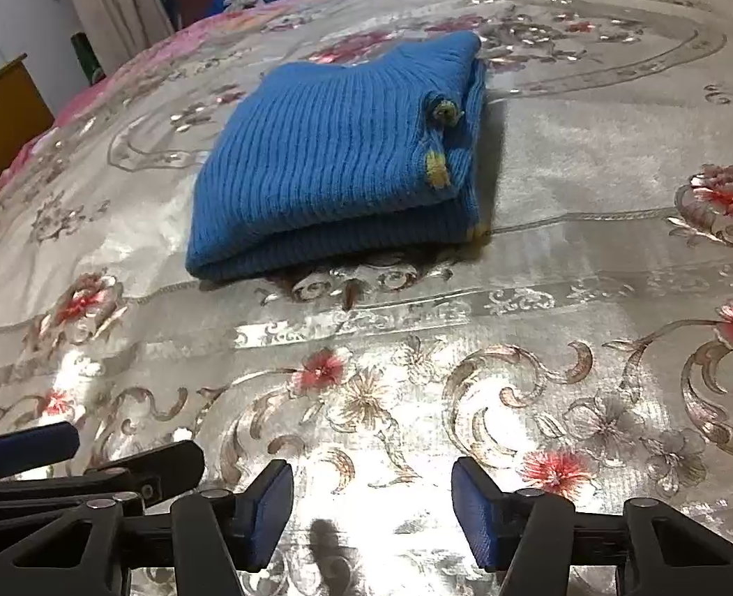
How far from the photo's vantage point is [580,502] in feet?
0.487

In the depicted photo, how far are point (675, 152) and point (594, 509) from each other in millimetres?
222

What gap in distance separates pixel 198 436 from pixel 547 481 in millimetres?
148

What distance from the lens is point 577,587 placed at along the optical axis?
0.117m

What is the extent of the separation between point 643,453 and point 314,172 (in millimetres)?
198

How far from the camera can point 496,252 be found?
0.798 ft

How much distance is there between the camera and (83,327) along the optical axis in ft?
1.031

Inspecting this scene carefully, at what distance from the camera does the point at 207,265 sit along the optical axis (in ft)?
0.950

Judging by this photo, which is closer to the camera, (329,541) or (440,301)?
(329,541)

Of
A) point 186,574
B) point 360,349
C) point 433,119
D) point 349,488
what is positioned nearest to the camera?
point 186,574

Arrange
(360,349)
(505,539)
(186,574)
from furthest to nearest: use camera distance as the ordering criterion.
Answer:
(360,349) > (505,539) > (186,574)

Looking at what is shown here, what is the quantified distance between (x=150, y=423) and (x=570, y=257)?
21.5 centimetres

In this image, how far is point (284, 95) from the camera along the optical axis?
324mm

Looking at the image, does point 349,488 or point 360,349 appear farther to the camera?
point 360,349

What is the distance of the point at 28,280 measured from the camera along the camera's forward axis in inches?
15.71

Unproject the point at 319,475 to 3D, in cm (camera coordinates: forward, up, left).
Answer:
(18.6, -6.6, 1.8)

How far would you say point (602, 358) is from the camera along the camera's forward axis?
0.184 m

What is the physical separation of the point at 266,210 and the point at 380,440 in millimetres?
135

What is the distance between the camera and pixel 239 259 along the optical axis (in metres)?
0.286

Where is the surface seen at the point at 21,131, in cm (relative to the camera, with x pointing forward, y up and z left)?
(134.1, 55.6, 109.4)

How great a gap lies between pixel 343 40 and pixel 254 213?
465 millimetres

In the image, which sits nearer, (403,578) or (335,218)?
(403,578)

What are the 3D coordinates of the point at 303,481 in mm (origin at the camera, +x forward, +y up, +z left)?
(186, -68, 24)
